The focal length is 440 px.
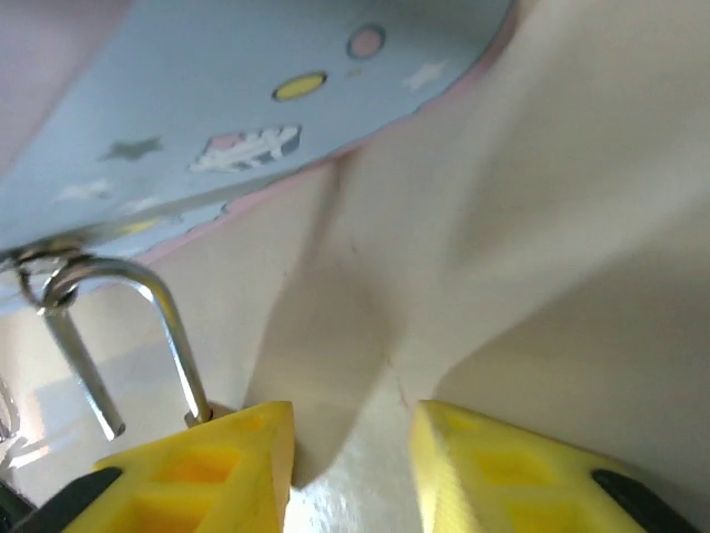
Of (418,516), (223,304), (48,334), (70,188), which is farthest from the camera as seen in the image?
(48,334)

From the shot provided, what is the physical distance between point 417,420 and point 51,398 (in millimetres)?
225

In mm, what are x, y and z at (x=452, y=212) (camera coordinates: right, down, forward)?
(18, -9, 78)

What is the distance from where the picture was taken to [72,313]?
18.6 cm

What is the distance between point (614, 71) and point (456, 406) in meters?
0.06

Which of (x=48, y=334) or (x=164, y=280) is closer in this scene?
(x=164, y=280)

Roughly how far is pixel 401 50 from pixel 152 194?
4.4 centimetres

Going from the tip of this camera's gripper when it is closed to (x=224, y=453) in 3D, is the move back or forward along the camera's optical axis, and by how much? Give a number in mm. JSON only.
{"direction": "back", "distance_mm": 22}

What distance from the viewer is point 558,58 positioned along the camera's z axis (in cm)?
6.3

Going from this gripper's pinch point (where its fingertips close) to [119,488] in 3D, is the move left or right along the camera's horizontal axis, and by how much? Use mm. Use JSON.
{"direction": "left", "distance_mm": 34}

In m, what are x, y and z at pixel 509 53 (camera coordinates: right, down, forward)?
(0.025, -0.033, 0.067)

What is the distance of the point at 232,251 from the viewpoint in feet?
0.38

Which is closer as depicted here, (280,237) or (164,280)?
(280,237)

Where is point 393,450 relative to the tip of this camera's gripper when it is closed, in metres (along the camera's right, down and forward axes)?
(0.008, 0.008, 0.006)

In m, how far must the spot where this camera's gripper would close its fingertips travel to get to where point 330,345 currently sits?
0.02

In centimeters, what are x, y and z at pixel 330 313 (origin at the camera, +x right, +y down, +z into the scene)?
(-0.5, 1.1, 10.0)

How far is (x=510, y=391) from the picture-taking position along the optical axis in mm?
80

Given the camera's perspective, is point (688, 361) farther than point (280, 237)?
No

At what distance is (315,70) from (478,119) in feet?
0.11

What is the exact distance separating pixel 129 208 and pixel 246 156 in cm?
2.3

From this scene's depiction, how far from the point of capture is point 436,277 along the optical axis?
83 mm

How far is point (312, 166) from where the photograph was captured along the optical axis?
3.50 inches

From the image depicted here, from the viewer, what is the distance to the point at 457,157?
7.5 centimetres

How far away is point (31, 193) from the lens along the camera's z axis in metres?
0.05

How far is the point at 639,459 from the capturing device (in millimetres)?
70

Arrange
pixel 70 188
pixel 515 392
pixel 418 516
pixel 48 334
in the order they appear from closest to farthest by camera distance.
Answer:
pixel 70 188
pixel 515 392
pixel 418 516
pixel 48 334

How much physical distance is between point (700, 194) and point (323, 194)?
0.211 feet
